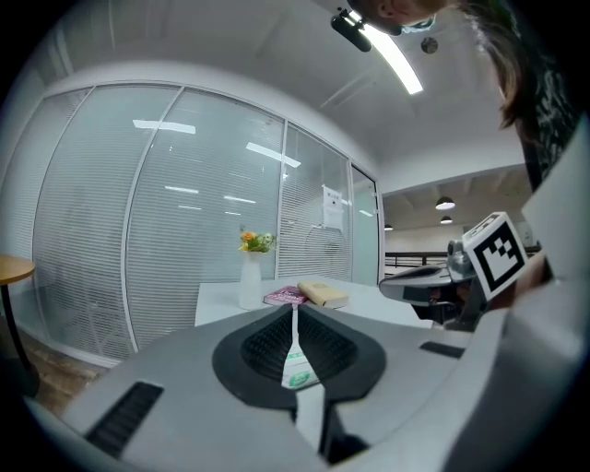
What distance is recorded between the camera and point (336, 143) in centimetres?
177.9

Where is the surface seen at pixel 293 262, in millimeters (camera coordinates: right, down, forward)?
(-11, 229, 1226)

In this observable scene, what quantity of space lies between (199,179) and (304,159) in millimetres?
1064

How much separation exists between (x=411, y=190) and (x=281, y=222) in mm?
2660

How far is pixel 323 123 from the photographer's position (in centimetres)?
167.1

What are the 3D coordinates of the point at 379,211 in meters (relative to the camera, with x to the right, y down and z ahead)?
(1.612, -0.481, 2.400)

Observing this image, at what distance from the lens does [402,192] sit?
2275 millimetres

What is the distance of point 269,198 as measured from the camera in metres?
1.137

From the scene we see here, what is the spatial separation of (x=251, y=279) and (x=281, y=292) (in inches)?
8.40

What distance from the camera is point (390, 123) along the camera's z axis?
2.166 meters

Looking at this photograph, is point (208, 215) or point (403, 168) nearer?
point (208, 215)

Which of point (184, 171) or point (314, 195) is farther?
point (314, 195)

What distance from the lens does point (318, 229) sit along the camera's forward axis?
1.428 metres

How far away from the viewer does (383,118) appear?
6.931 ft

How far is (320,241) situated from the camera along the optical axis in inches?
56.37

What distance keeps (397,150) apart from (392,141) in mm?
305

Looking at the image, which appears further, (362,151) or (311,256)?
(362,151)
